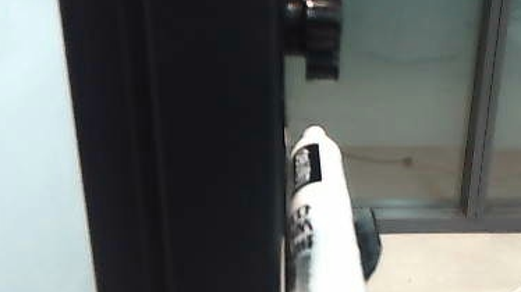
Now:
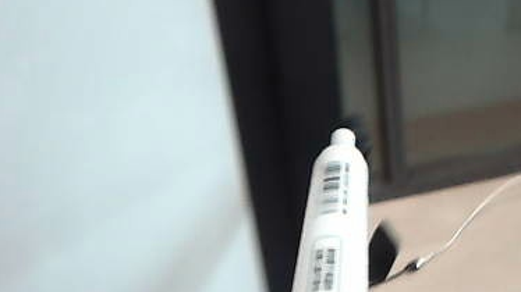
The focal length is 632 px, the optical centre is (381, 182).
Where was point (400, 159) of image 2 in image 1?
[480, 191]
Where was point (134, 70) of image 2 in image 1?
out of view
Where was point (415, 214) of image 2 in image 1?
[484, 253]
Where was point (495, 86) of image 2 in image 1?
out of view
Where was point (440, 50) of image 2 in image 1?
out of view
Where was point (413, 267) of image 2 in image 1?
out of view
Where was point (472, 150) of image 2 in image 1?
out of view
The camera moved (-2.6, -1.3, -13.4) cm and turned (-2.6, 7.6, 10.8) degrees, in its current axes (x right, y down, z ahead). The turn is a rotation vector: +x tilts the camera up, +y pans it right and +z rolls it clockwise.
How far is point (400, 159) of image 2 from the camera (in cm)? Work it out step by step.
Same point in image 1: (480, 191)
Lens distortion: small
With the camera's turn undone = (480, 191) rotated by (2.6, -7.6, -10.8) degrees = (393, 152)
Shift in x = 393 - 400 = -7 px, too small to triangulate
Estimated depth ~ 200.3 cm
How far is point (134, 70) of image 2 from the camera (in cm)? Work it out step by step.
Same point in image 1: out of view, so can't triangulate
Estimated depth ~ 20.9 cm
